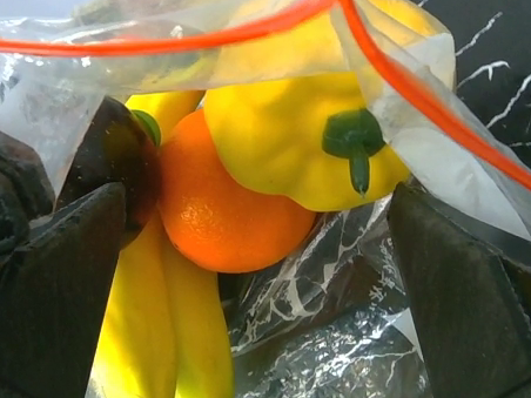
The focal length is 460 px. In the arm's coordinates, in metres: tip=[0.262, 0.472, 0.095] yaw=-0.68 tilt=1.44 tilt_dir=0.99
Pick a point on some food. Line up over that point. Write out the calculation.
Food: pixel (232, 228)
Spot straight below the gripper: (252, 192)
Error right in the picture: about -0.026 m
Error up in the picture: about -0.002 m
Picture right, in the arm's axes = (cos(yaw), sin(yaw)) = (cos(-0.68), sin(-0.68)) = (0.778, -0.629)
Picture up, in the arm's axes = (-sin(yaw), cos(yaw)) = (0.629, 0.778)
Move = error right * picture right + error up * picture up = -0.026 * (0.778, -0.629) + (-0.002) * (0.629, 0.778) = (-0.021, 0.015) m
Target = tip + move = (0.262, 0.472) + (-0.021, 0.015) = (0.241, 0.487) m
Length of the move = sqrt((-0.021)^2 + 0.015^2) = 0.026 m
Lined up to begin with (within 0.02 m)? 0.026 >= 0.02, so no
